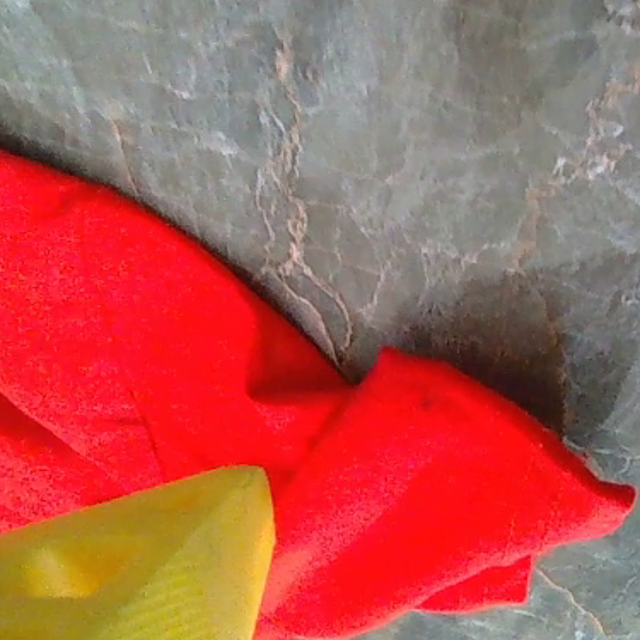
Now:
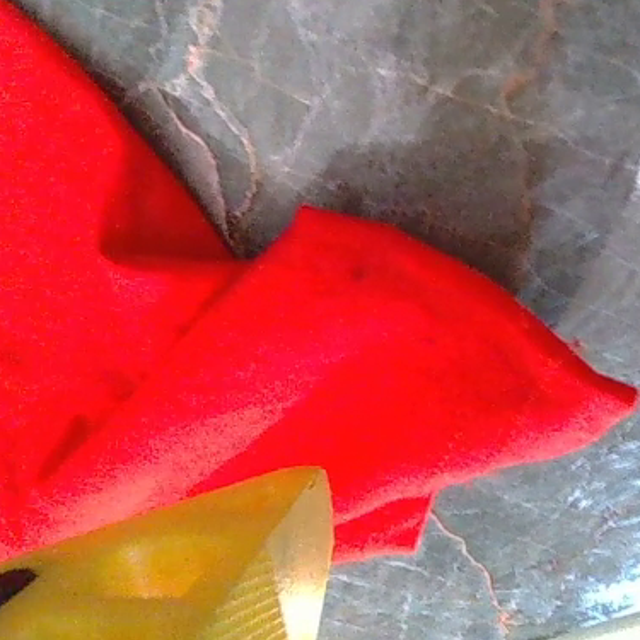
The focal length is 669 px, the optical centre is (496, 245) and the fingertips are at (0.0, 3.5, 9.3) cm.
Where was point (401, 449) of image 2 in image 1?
[472, 534]
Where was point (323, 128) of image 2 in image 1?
[391, 289]
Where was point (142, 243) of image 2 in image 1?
[276, 381]
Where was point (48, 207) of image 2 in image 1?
[211, 358]
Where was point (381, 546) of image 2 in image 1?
[495, 599]
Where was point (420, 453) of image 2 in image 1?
[491, 535]
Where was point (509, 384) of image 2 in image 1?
[542, 486]
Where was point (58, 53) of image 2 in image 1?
[206, 255]
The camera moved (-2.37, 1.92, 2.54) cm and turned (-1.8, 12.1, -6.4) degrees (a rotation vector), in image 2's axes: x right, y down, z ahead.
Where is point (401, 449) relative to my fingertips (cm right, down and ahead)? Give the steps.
In image 1: (472, 534)
Lens distortion: small
Corrected for the turn = (472, 534) rotated by (1.8, -12.1, 6.4) degrees = (297, 507)
Parallax in x = 297 - 401 = -104 px
Pixels from centre = 297 - 496 = -199 px
Depth = (focal length * move right - pixels from centre * move ahead) / parallax = (669 * (-2.37) - (-199) * 2.54) / (-104) = (-1585.53 - (-505.46)) / (-104) = -1080.07 / (-104) = 10.4 cm
Right of the camera = (x - centre x) * depth / focal length = (401 - 496) * 10.4 / 669 = -1.5 cm
Down from the camera = (y - centre y) * depth / focal length = (449 - 245) * 10.4 / 669 = 3.2 cm
Offset = (right, down, depth) - fingertips = (-1.5, 3.2, 10.4) - (0.0, 3.5, 9.3) = (-1.5, -0.3, 1.1) cm
Would closing now pinch that exact spot? maybe
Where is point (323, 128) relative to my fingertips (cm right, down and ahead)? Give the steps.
In image 1: (391, 289)
Lens distortion: small
Corrected for the turn = (391, 289) rotated by (1.8, -12.1, 6.4) degrees = (236, 249)
Parallax in y = 249 - 128 = 121 px
Pixels from centre = 249 - 245 = 4 px
Depth = (focal length * move down - pixels from centre * move ahead) / parallax = (669 * 1.92 - 4 * 2.54) / 121 = (1284.48 - 10.16) / 121 = 1274.32 / 121 = 10.5 cm
Right of the camera = (x - centre x) * depth / focal length = (323 - 496) * 10.5 / 669 = -2.7 cm
Down from the camera = (y - centre y) * depth / focal length = (128 - 245) * 10.5 / 669 = -1.8 cm
Offset = (right, down, depth) - fingertips = (-2.7, -1.8, 10.5) - (0.0, 3.5, 9.3) = (-2.7, -5.3, 1.2) cm
Would closing now pinch that exact spot? no
